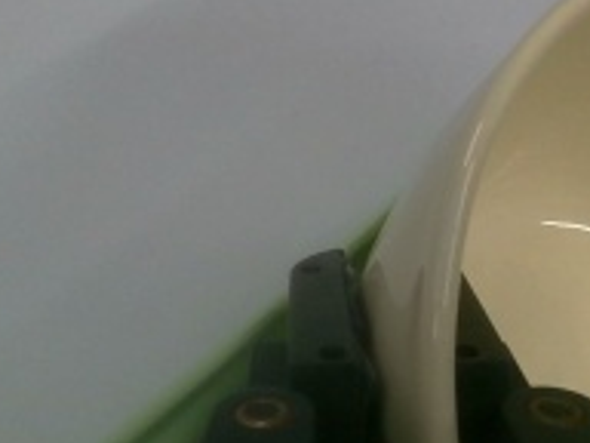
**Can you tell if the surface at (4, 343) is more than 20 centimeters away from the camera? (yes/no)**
No.

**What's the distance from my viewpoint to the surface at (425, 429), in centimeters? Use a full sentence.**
Looking through the camera, the surface at (425, 429) is about 6.8 centimeters away.

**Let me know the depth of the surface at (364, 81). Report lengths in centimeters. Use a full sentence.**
Measured from the camera, the surface at (364, 81) is 14.9 centimeters away.

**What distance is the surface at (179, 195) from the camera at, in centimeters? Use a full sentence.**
In this image, the depth of the surface at (179, 195) is roughly 12.7 centimeters.

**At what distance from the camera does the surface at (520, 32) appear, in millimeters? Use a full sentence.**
The z-distance from the camera to the surface at (520, 32) is 171 millimeters.

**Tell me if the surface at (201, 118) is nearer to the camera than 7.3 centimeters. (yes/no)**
No.

